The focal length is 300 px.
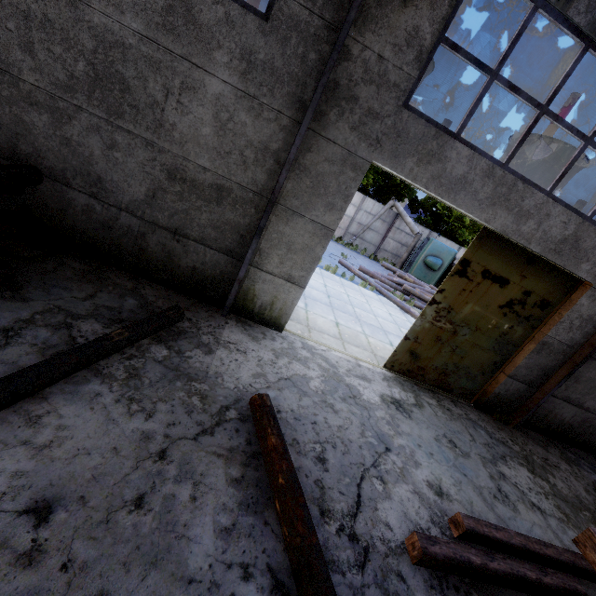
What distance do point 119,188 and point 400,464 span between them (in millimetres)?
6714

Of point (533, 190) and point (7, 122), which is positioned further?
point (533, 190)

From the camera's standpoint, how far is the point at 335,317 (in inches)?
364

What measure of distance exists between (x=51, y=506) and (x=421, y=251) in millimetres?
20767

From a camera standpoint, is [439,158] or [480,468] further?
[480,468]

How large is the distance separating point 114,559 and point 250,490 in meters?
1.34

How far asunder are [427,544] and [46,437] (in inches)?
170

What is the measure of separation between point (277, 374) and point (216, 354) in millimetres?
1142

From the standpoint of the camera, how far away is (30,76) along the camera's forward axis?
4.61 meters

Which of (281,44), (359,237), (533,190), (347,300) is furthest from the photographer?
(359,237)

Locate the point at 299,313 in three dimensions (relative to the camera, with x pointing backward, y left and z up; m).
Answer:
(-8.27, -0.04, -0.43)

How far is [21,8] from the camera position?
4285 mm

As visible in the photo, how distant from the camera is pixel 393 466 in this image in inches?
184

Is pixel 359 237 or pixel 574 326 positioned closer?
pixel 574 326

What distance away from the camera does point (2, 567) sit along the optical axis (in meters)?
2.10

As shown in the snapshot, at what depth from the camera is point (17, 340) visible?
143 inches

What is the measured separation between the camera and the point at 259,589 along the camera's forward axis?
263cm

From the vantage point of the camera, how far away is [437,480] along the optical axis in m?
4.84

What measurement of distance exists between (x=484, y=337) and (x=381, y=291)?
7.18m

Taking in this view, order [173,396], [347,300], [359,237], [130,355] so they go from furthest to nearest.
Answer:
[359,237]
[347,300]
[130,355]
[173,396]

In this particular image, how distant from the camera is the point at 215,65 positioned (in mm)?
4633

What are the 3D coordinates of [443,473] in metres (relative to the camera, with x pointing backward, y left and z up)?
(-5.06, -2.48, -2.98)

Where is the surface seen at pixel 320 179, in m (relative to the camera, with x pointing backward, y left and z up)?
(-5.37, -0.41, 2.14)
